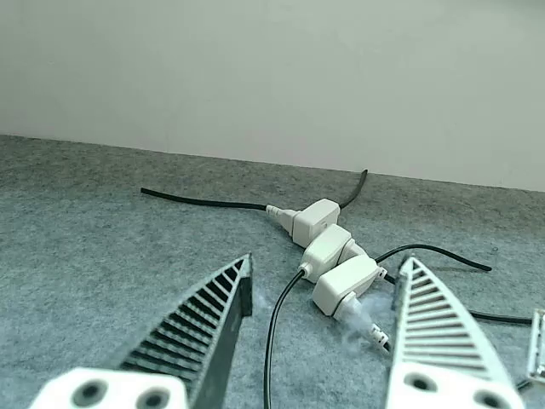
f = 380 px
[request] What distance is there between pixel <136, 104> and pixel <47, 343>? In cm, please. Leave out the unit.
[reply] 28.7
[request] Figure out whether pixel <262, 354> or the pale wall located at <272, 77> is nearer the camera.
[reply] pixel <262, 354>
[request] Tell me if pixel <353, 223> is beyond 60 centimeters from the camera.
[reply] No
[request] Between pixel <136, 104> and pixel <69, 357>, which is nearer the lens?
[reply] pixel <69, 357>
